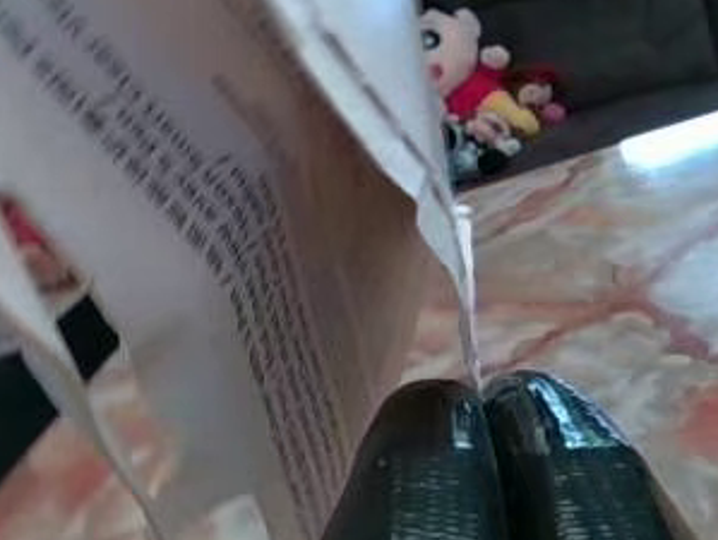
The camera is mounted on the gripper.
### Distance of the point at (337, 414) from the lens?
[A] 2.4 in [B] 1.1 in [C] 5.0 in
[C]

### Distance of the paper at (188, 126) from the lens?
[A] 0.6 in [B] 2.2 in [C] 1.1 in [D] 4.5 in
[D]

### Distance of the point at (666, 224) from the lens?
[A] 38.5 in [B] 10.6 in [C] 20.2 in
[C]

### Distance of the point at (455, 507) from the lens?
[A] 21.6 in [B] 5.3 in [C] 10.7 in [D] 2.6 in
[D]

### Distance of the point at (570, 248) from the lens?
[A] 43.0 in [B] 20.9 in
[B]

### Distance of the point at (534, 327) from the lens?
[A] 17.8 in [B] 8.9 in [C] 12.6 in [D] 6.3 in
[A]

